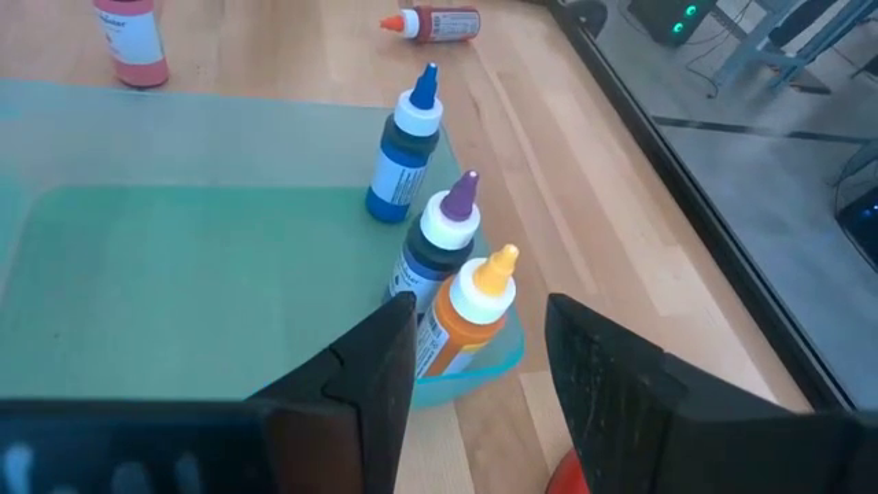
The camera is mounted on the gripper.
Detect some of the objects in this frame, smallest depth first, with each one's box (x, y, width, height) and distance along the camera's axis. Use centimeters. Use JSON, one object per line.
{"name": "orange paint bottle", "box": [416, 244, 103, 133], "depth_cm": 19.7}
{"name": "blue paint bottle", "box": [387, 170, 93, 151], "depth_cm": 22.1}
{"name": "teal plastic tray", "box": [0, 81, 524, 327], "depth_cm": 26.5}
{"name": "blue paint bottle", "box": [366, 63, 77, 161], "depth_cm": 26.6}
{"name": "pink paint bottle", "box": [93, 0, 76, 88], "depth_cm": 29.8}
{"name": "red paint bottle", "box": [380, 5, 100, 38], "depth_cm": 46.2}

